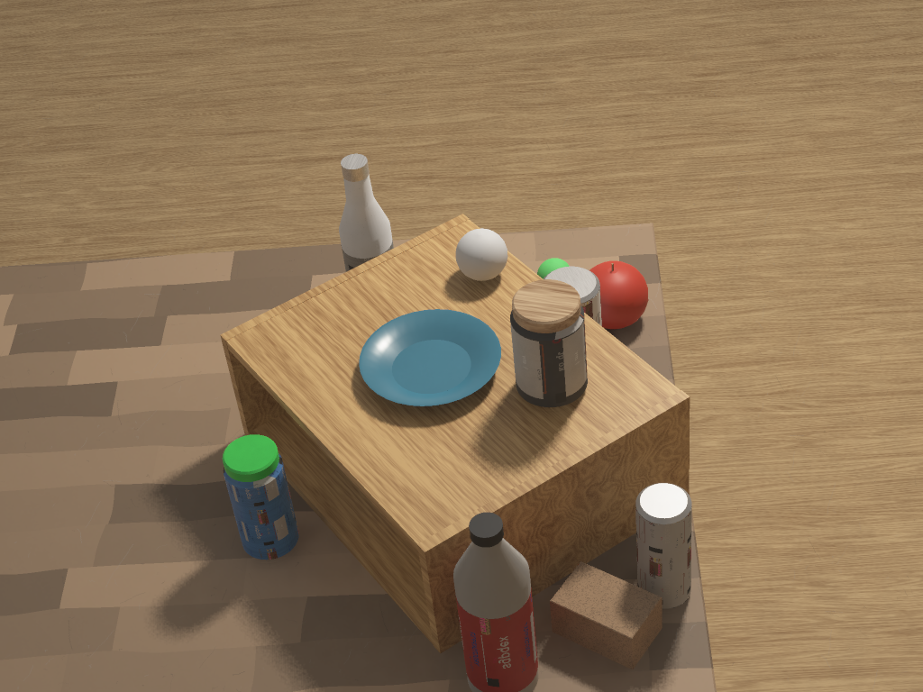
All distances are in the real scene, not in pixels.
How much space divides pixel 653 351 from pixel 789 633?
2.435ft

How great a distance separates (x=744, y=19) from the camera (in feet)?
12.304

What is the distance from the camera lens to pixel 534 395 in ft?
5.397

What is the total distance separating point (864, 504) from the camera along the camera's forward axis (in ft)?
8.703

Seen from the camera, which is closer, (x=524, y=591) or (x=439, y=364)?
(x=524, y=591)

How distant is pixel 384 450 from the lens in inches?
64.30

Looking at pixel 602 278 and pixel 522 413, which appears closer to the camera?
pixel 522 413

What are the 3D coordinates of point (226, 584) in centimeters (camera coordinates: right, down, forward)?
(-24.4, 24.7, 172.2)

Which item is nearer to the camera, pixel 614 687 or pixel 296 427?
pixel 614 687

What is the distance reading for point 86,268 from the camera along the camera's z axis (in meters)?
2.137

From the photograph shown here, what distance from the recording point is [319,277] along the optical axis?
2.082 meters

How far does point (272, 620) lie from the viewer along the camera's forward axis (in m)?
1.682

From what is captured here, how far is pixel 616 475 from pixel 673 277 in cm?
150.2

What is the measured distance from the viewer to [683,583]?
1627mm

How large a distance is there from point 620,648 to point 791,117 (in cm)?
208.7

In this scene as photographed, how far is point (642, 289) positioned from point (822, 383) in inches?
40.69

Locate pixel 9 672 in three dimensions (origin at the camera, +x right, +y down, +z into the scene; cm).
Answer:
(-45.3, 32.7, 166.1)
